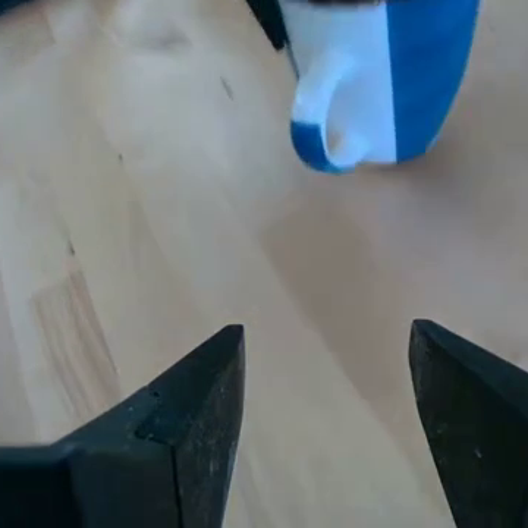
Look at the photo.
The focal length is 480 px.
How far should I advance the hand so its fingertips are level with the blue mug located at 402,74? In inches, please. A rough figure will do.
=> 5
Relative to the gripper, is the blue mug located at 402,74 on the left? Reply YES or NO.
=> NO.
